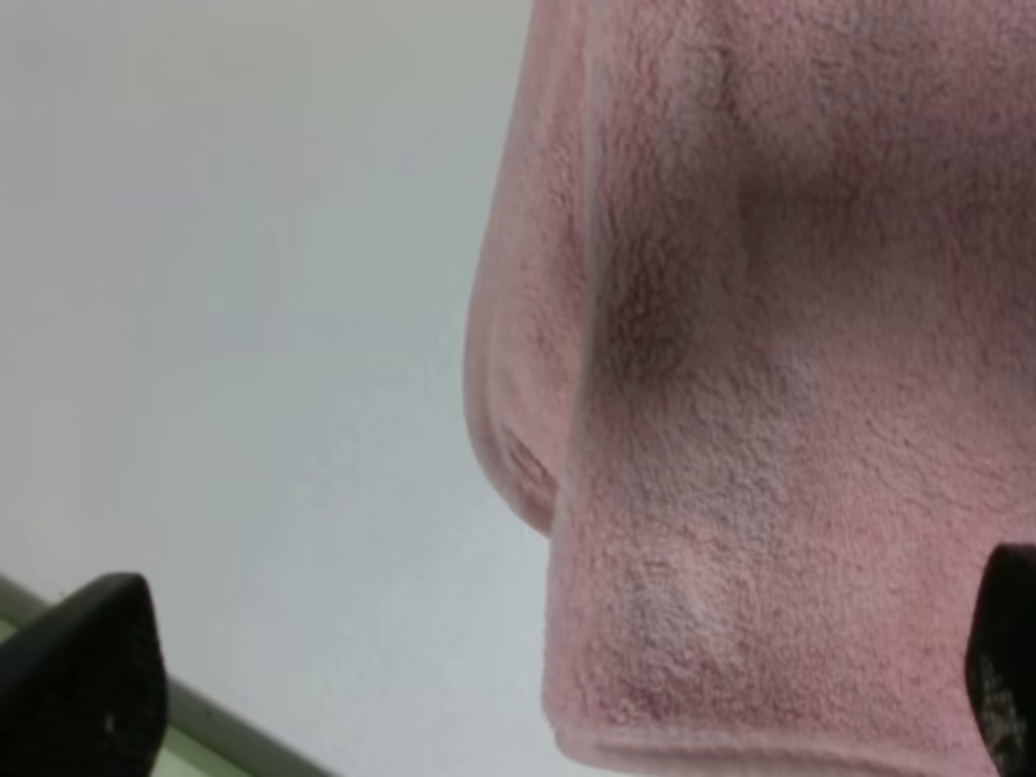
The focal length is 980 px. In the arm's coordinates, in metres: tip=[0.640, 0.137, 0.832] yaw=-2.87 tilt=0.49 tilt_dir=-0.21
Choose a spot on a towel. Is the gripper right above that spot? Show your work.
Towel: pixel (750, 368)
Spot straight below the gripper: (679, 512)
Error right in the picture ~ 0.010 m
Error up in the picture ~ 0.025 m
Picture right, in the arm's axes = (cos(yaw), sin(yaw)) = (cos(-2.87), sin(-2.87)) = (-0.963, -0.268)
Picture up, in the arm's axes = (-sin(yaw), cos(yaw)) = (0.268, -0.963)
Move = error right * picture right + error up * picture up = 0.010 * (-0.963, -0.268) + 0.025 * (0.268, -0.963) = (-0.003, -0.027) m
Goal = tip + move = (0.640, 0.137) + (-0.003, -0.027) = (0.637, 0.110) m
Length of the move = sqrt((-0.003)**2 + (-0.027)**2) = 0.027 m
Lined up (within 0.02 m)? 0.027 >= 0.02, so no
